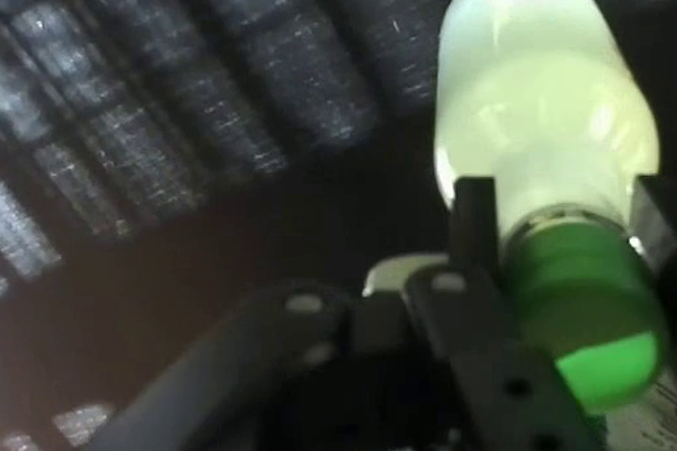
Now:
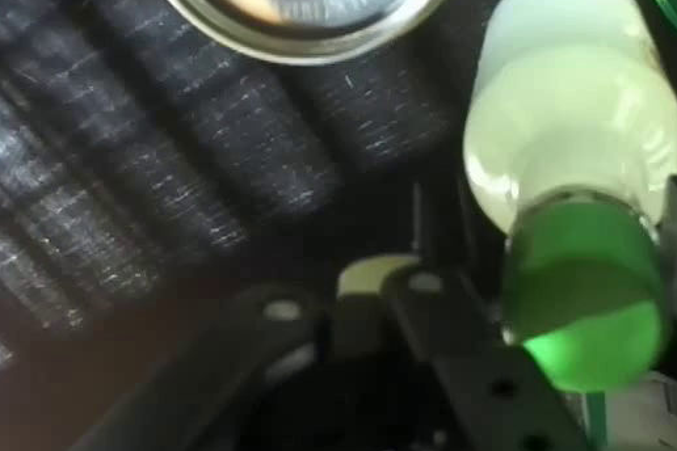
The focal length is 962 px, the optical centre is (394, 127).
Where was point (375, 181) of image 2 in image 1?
[409, 127]
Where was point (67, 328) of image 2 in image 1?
[114, 236]
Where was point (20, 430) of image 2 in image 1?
[62, 328]
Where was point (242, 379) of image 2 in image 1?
on the gripper
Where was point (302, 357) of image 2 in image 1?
on the gripper
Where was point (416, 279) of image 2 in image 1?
on the gripper
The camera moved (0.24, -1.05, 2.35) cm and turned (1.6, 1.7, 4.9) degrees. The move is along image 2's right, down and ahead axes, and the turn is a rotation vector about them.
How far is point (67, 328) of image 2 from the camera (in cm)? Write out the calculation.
Match in image 1: (114, 236)
Lens distortion: small
With the camera's turn undone = (114, 236) rotated by (-1.6, -1.7, -4.9) degrees = (93, 289)
Disparity in y = 289 - 328 = -39 px
Pixels from centre = 289 - 127 = 162 px
Depth = (focal length * move down - pixels from centre * move ahead) / disparity = (962 * (-1.05) - 162 * 2.35) / (-39) = (-1010.1 - 380.7) / (-39) = -1390.8 / (-39) = 35.7 cm
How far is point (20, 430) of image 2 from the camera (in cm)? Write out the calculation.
Match in image 1: (62, 328)
Lens distortion: small
With the camera's turn undone = (62, 328) rotated by (-1.6, -1.7, -4.9) degrees = (47, 388)
Disparity in y = 388 - 430 = -42 px
Pixels from centre = 388 - 127 = 261 px
Depth = (focal length * move down - pixels from centre * move ahead) / disparity = (962 * (-1.05) - 261 * 2.35) / (-42) = (-1010.1 - 613.35) / (-42) = -1623.45 / (-42) = 38.7 cm
